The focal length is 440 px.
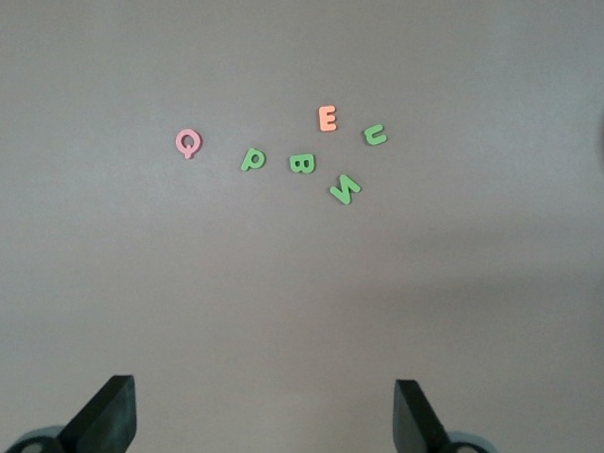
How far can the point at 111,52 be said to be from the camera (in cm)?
59.4

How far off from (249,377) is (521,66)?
56.0 cm

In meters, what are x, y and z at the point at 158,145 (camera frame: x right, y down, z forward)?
(-0.198, -0.111, 0.601)

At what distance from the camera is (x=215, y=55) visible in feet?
1.936

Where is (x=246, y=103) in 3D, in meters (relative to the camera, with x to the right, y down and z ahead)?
(-0.075, -0.165, 0.594)

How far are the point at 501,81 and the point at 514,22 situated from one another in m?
0.076

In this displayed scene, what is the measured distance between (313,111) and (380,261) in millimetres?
222

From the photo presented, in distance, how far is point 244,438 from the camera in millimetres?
630

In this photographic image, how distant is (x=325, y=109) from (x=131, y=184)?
28.6 centimetres

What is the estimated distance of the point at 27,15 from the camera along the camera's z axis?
593 millimetres

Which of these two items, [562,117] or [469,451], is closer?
[469,451]

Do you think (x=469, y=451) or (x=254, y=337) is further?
(x=254, y=337)

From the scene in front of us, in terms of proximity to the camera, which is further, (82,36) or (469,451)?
(82,36)

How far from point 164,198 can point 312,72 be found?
0.868 feet

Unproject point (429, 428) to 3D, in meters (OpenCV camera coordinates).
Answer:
(0.034, 0.054, 0.117)

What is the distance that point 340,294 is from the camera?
2.001ft

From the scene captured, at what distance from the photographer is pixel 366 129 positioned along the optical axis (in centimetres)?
59.1

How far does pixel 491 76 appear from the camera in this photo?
1.911 ft

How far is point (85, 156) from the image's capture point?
60.5cm

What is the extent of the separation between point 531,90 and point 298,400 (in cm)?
52.8

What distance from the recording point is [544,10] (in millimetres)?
575
